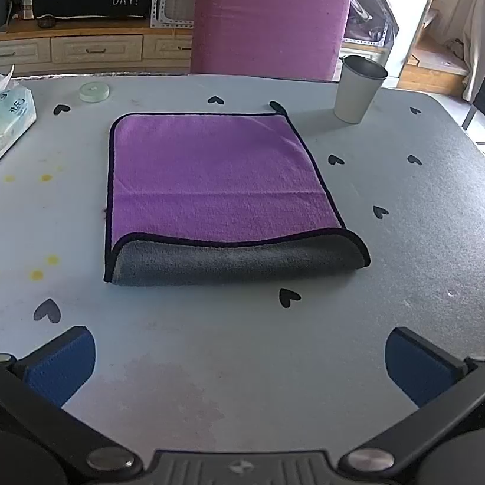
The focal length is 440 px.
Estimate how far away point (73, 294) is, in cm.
42.8
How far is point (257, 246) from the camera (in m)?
0.495
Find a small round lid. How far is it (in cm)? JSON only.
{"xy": [94, 91], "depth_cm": 66.8}
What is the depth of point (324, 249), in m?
0.499
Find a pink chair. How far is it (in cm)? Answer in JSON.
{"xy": [271, 16], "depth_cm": 190.6}
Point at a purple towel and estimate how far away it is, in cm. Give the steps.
Position in the image: (218, 176)
Opposite edges: (106, 203), (326, 186)
Apparent span = sqrt((326 - 106)^2 + (203 - 186)^2) = 221 px
True span: about 29.7 cm
Distance from the camera = focal length * true span / apparent span = 440 * 29.7 / 221 = 59.1 cm
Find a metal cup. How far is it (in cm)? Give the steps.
Position in the image: (357, 88)
Opposite edges: (339, 80), (373, 99)
Apparent span = sqrt((373 - 339)^2 + (99 - 80)^2) = 39 px
True span: about 6.6 cm
Distance from the camera = focal length * true span / apparent span = 440 * 6.6 / 39 = 74.5 cm
